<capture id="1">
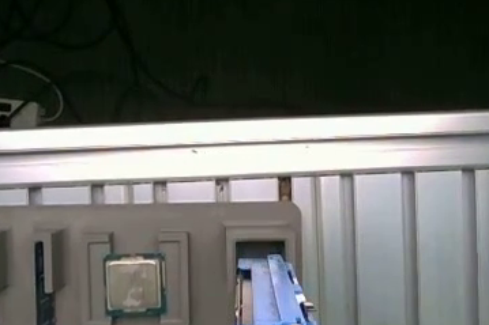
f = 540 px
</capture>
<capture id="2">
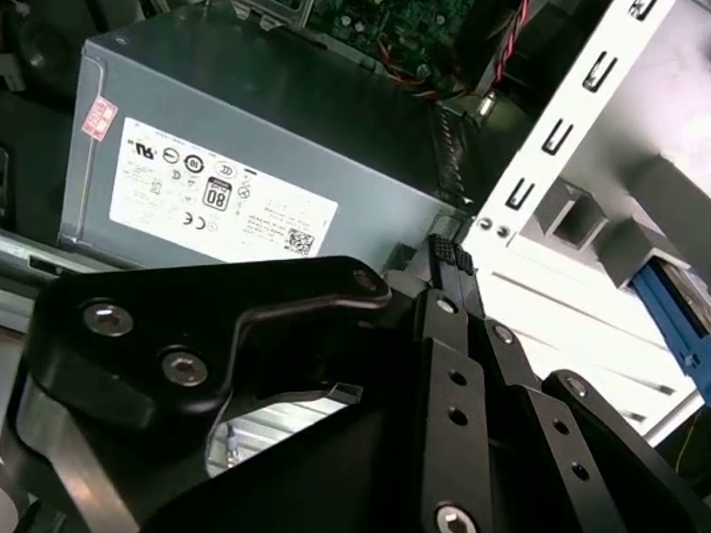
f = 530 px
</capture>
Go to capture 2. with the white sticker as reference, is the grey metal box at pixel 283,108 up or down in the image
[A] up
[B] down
[A]

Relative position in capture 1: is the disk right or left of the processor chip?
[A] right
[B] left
[A]

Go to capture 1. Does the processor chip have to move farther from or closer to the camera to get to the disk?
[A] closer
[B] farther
[A]

